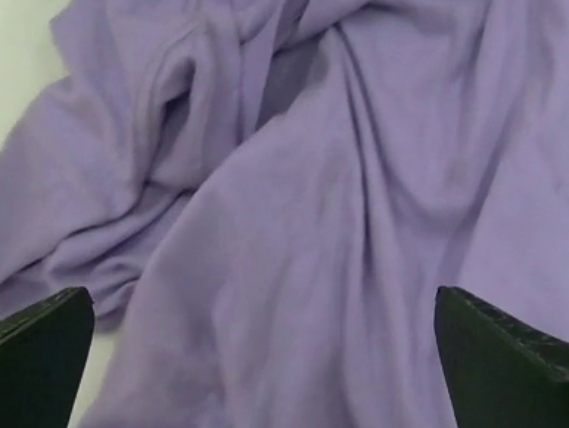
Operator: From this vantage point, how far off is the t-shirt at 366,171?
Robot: about 10.1 inches
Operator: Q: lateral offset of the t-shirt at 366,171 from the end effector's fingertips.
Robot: right 1.7 inches
